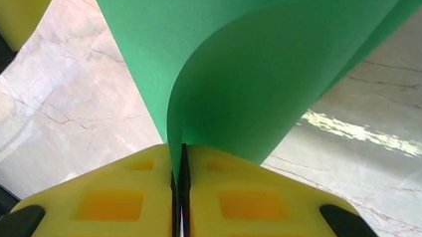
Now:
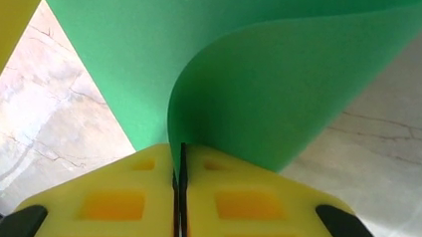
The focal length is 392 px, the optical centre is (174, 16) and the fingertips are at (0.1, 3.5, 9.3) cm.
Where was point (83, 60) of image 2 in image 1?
[106, 16]
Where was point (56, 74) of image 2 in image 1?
[76, 32]
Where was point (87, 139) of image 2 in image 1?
[100, 100]
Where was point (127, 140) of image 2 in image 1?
[141, 100]
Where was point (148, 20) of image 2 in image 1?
out of view
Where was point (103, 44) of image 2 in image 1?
out of view
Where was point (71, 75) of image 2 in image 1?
[92, 32]
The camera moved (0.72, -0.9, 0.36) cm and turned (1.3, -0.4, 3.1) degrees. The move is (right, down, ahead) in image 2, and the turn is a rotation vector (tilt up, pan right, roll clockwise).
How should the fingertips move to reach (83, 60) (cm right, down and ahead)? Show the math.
In image 1: (106, 16)
Lens distortion: small
Corrected for the turn = (106, 16) rotated by (-1.3, 0.4, -3.1) degrees = (109, 28)
Disparity in y = 28 - 60 = -32 px
Pixels from centre = 28 - 16 = 12 px
Depth = (focal length × move down - pixels from centre × move ahead) / disparity = (392 × (-0.9) - 12 × 0.36) / (-32) = (-352.8 - 4.32) / (-32) = -357.12 / (-32) = 11.2 cm
Right of the camera = (x - centre x) × depth / focal length = (83 - 174) × 11.2 / 392 = -2.6 cm
Down from the camera = (y - centre y) × depth / focal length = (60 - 16) × 11.2 / 392 = 1.3 cm
From the fingertips = (right, down, depth) - fingertips = (-2.6, 1.3, 11.2) - (0.1, 3.5, 9.3) = (-2.7, -2.2, 1.9) cm
Between the fingers? no
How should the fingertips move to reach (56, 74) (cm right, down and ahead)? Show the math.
In image 1: (76, 32)
Lens distortion: small
Corrected for the turn = (76, 32) rotated by (-1.3, 0.4, -3.1) degrees = (80, 46)
Disparity in y = 46 - 74 = -28 px
Pixels from centre = 46 - 16 = 30 px
Depth = (focal length × move down - pixels from centre × move ahead) / disparity = (392 × (-0.9) - 30 × 0.36) / (-28) = (-352.8 - 10.8) / (-28) = -363.6 / (-28) = 13.0 cm
Right of the camera = (x - centre x) × depth / focal length = (56 - 174) × 13.0 / 392 = -3.9 cm
Down from the camera = (y - centre y) × depth / focal length = (74 - 16) × 13.0 / 392 = 1.9 cm
From the fingertips = (right, down, depth) - fingertips = (-3.9, 1.9, 13.0) - (0.1, 3.5, 9.3) = (-4.0, -1.6, 3.7) cm
Between the fingers? no
